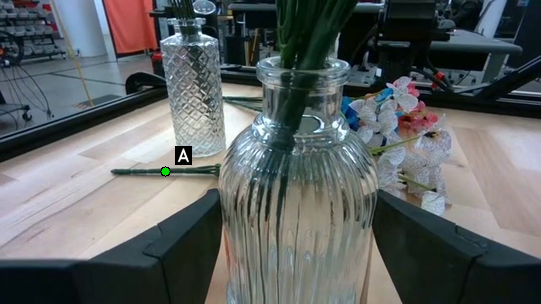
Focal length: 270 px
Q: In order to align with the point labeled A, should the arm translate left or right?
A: left
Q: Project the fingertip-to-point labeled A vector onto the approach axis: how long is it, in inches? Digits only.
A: 5.6
